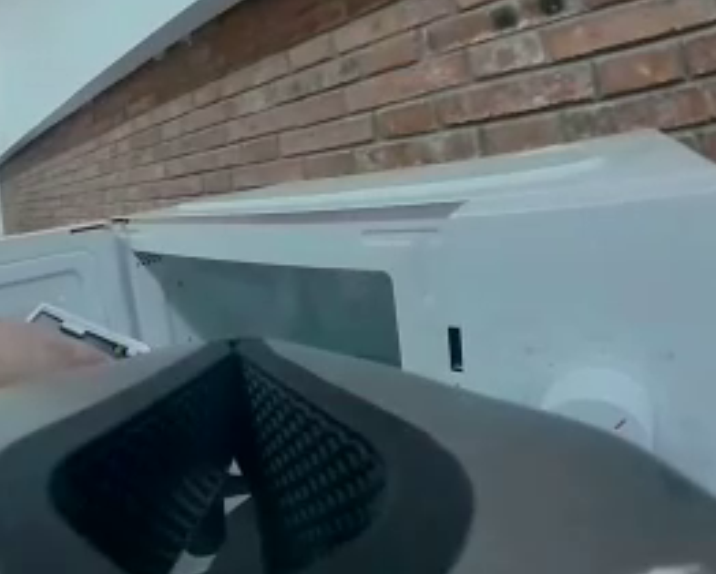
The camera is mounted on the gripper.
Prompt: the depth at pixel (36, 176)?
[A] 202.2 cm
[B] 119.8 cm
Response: A

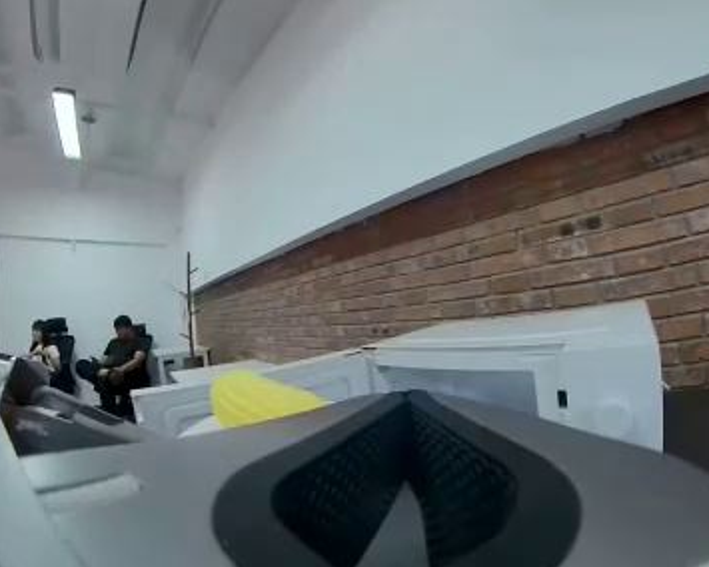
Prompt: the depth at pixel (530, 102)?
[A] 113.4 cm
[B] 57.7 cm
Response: B

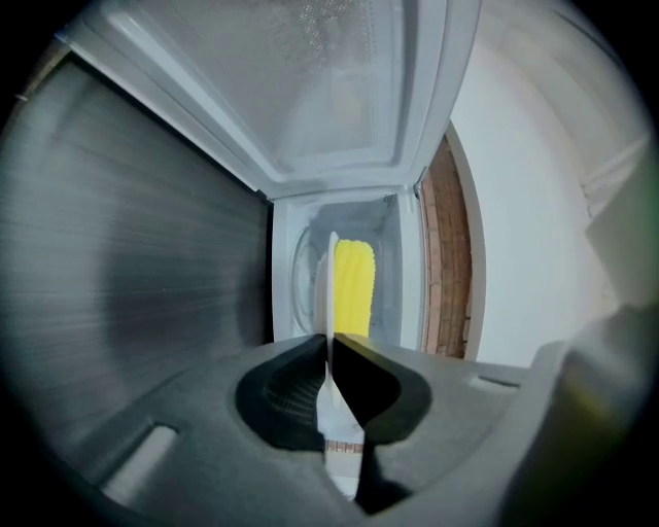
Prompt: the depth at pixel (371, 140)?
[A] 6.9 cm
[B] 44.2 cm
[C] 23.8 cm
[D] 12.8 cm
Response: D

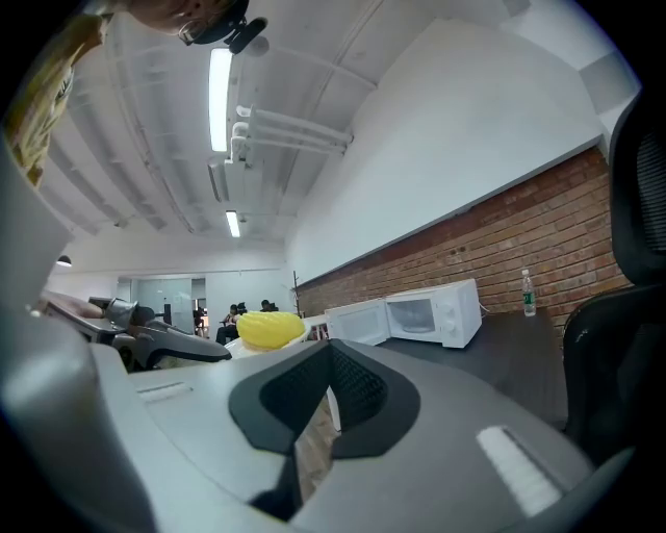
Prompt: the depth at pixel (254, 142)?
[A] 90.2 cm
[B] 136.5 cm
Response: B

